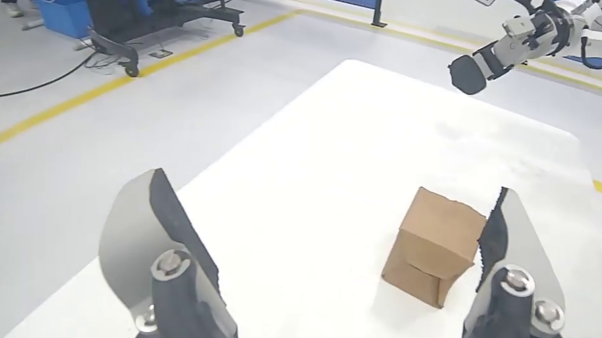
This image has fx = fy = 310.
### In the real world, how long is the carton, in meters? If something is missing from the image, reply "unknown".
About 0.116 m.

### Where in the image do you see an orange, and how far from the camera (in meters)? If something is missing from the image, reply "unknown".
unknown

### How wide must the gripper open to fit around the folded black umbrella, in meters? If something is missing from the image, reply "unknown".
unknown

